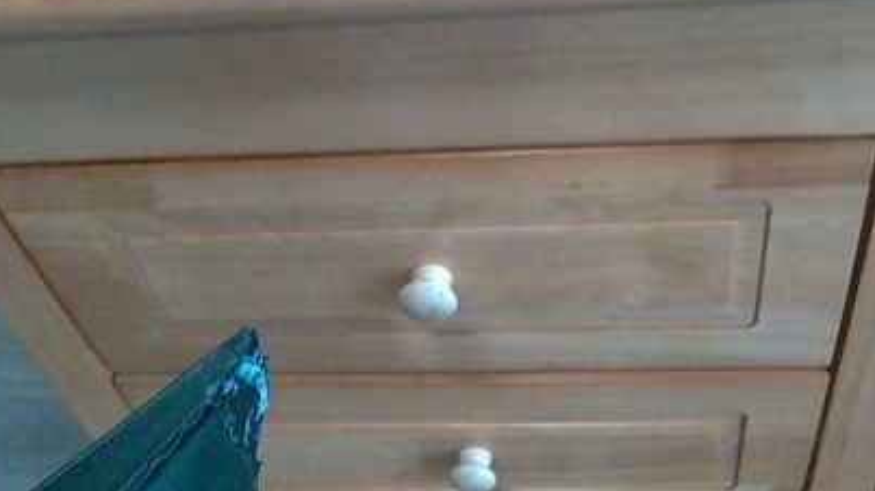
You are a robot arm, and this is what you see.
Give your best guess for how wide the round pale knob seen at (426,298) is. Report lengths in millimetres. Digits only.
23
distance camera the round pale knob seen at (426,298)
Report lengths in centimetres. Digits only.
36.9
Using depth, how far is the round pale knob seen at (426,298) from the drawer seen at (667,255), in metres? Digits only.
0.105
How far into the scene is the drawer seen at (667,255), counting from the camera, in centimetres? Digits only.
37.1
